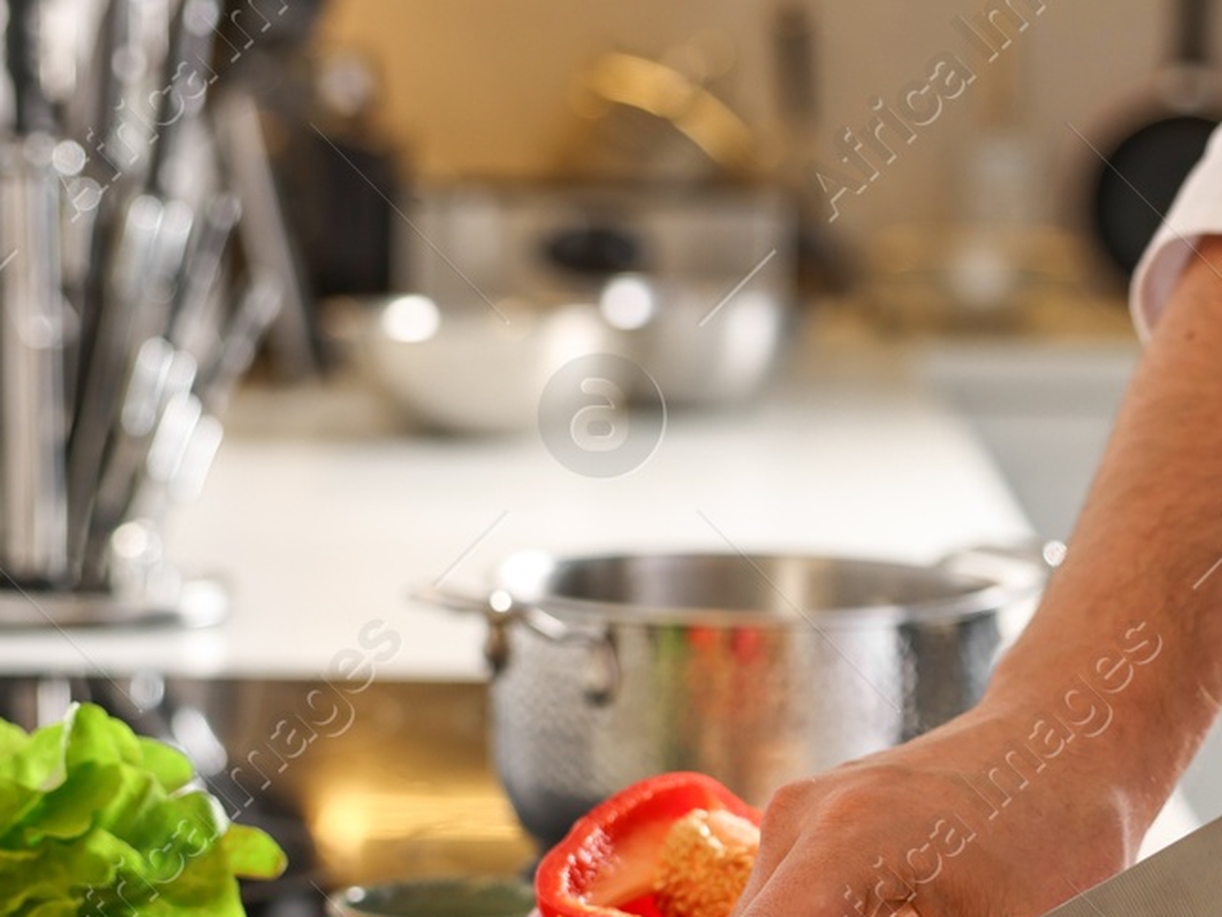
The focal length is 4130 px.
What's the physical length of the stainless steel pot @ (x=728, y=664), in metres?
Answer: Roughly 0.24 m
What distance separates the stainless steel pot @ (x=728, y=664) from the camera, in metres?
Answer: Roughly 1.77 m
